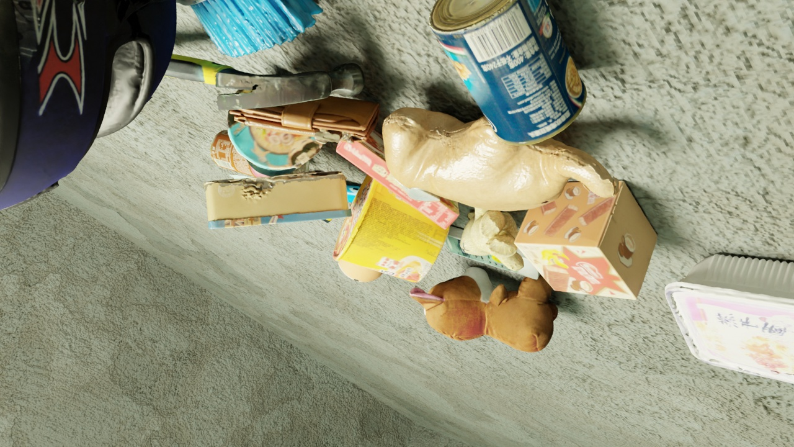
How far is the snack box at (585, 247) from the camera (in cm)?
57.0
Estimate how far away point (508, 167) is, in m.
0.487
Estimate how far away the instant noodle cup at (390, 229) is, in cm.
71.8
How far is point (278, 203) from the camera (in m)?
0.666
